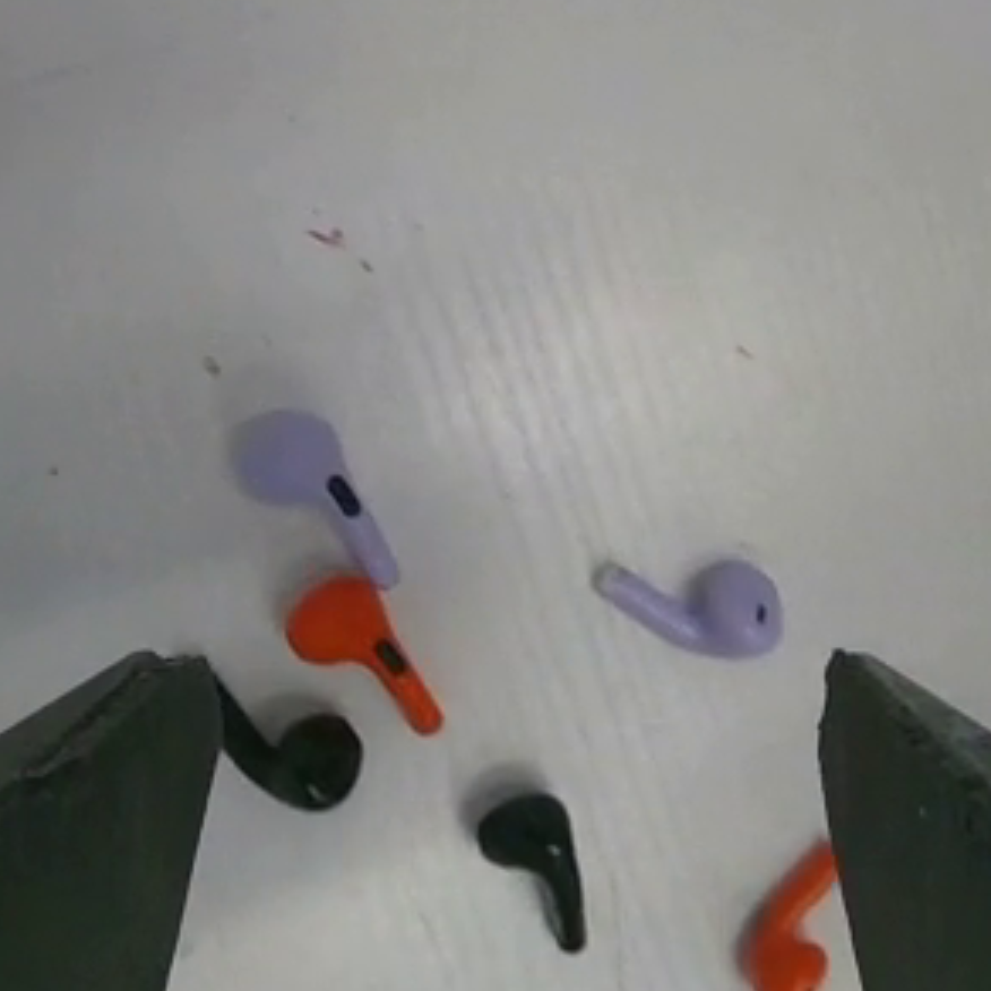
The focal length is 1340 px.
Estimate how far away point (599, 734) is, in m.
0.24
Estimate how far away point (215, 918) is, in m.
0.23
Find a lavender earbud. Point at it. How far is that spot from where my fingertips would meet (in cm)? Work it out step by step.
Where the fingertips would meet: pixel (508, 677), depth ≈ 14.9 cm
Lavender earbud: pixel (727, 619), depth ≈ 23.5 cm
Ahead = object depth − fingertip depth = 23.5 − 14.9 = 8.6 cm
Right of the fingertips ≈ 3.9 cm
Down from the fingertips ≈ 0.0 cm
Distance = √(ahead² + right² + down²) = √(8.6² + 3.9² + 0.0²) = 9.4 cm
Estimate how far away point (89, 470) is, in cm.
20.9
